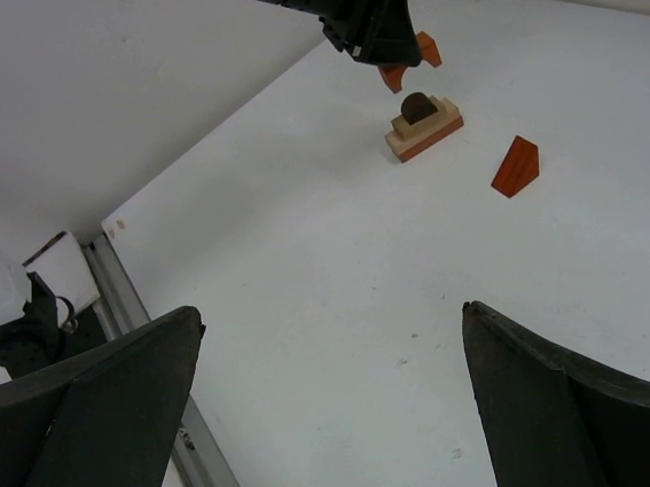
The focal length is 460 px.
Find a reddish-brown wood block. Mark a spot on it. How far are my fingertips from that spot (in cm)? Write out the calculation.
Where the fingertips would meet: at (330, 312), depth ≈ 14.9 cm
Reddish-brown wood block: at (518, 171), depth ≈ 46.0 cm
Ahead = object depth - fingertip depth = 46.0 - 14.9 = 31.1 cm
Right of the fingertips ≈ 18.1 cm
Down from the fingertips ≈ -10.4 cm
Total distance = √(ahead² + right² + down²) = √(31.1² + 18.1² + (-10.4)²) = 37.5 cm
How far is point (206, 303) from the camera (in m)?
0.54
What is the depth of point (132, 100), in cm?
69.0
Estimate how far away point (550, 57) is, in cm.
56.4
